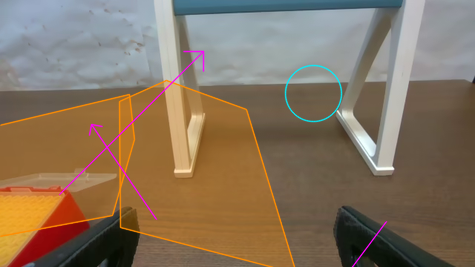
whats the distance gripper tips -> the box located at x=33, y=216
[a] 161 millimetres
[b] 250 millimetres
b
